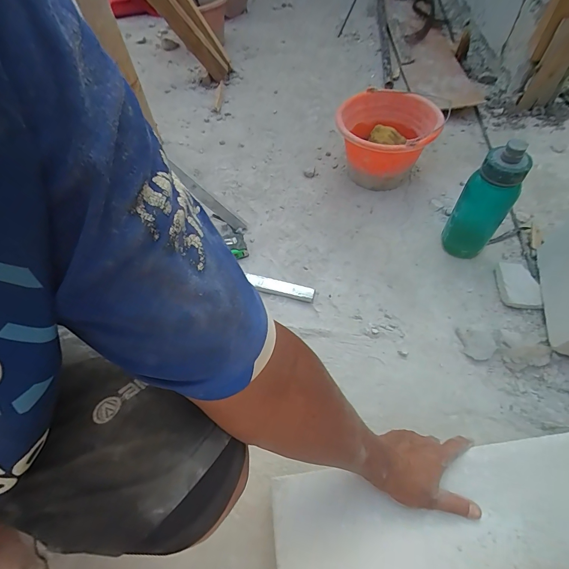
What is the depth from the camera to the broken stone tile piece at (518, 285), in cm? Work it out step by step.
Edge pixels: (497, 286), (539, 286)
Actual span across the view ≈ 9.1 cm
Span in pixels = 539 − 497 = 42 px
Focal length ≈ 340 px
Depth = focal length × actual span ÷ span in pixels = 340 × 9.1 ÷ 42 = 73.7 cm
